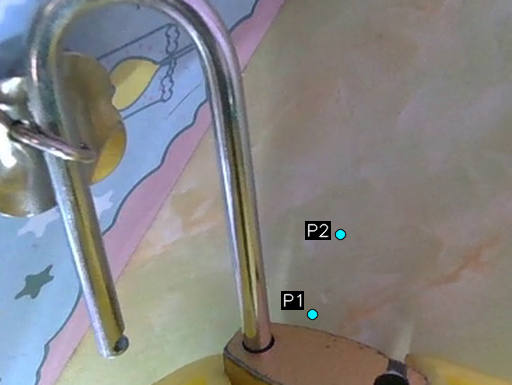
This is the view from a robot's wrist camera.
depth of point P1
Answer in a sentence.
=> The camera is separated from point P1 by 0.101 m.
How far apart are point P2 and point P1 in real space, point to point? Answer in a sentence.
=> The direct distance between point P2 and point P1 works out to 0.016 m.
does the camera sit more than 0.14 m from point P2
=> No.
